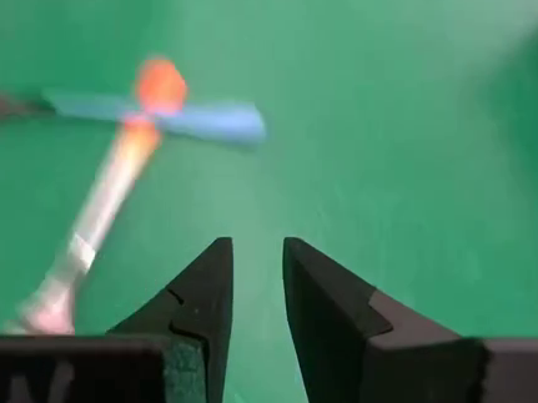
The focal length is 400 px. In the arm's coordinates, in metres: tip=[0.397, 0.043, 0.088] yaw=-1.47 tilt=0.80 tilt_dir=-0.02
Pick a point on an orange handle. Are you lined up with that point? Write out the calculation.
Orange handle: pixel (115, 174)
Where the gripper would land if lowered straight down: (215, 308)
Gap right in the image: about -0.055 m
Gap up in the image: about 0.067 m
Image right, in the arm's axes = (cos(yaw), sin(yaw)) = (cos(-1.47), sin(-1.47)) = (0.101, -0.995)
Image up, in the arm's axes = (-sin(yaw), cos(yaw)) = (0.995, 0.101)
Move = gap right * image right + gap up * image up = -0.055 * (0.101, -0.995) + 0.067 * (0.995, 0.101) = (0.061, 0.061) m
Target = tip + move = (0.397, 0.043) + (0.061, 0.061) = (0.458, 0.104) m
Distance to move = sqrt(0.061^2 + 0.061^2) = 0.086 m
Lined up (within 0.02 m)? 0.086 >= 0.02, so no
